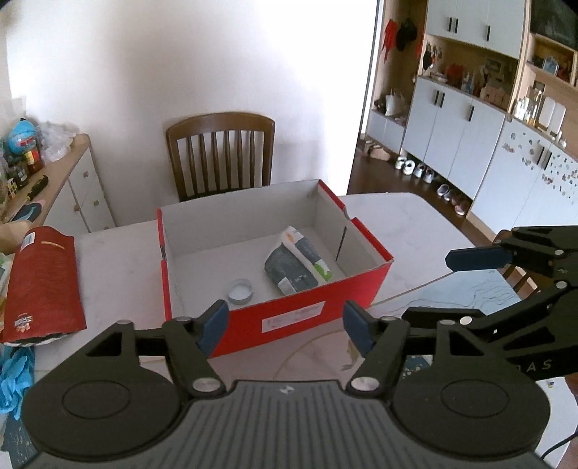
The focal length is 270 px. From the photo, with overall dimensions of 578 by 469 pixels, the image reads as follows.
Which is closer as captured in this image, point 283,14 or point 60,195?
point 60,195

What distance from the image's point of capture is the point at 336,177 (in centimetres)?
148.7

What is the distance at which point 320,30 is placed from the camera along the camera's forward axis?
0.894m

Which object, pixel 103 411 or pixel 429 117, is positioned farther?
pixel 429 117

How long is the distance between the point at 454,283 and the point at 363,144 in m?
2.664

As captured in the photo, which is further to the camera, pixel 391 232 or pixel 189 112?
pixel 189 112

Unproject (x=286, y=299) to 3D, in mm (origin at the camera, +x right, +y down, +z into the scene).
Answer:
(1, 61, 279)

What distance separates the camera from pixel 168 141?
0.964 m

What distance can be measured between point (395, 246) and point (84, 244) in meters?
0.643

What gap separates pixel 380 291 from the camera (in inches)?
16.72

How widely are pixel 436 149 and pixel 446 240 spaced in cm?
203.7

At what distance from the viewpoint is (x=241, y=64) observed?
0.907 meters

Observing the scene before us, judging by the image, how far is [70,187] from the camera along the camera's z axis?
656 millimetres

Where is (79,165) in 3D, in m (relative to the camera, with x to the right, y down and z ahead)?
(-0.741, -0.272, 0.737)

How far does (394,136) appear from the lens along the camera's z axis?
2.576m

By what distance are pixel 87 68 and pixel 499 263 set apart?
1240mm

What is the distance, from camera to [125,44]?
66.9cm

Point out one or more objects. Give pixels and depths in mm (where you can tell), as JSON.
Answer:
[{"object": "white lid", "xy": [239, 290], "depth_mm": 401}, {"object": "red snack bag", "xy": [42, 281]}, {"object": "white cabinet wall", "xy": [488, 144], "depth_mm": 1567}, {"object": "wooden chair", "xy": [220, 152], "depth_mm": 1124}, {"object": "red cardboard box", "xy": [311, 307], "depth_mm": 317}, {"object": "grey-and-white packet", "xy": [298, 265], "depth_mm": 396}]
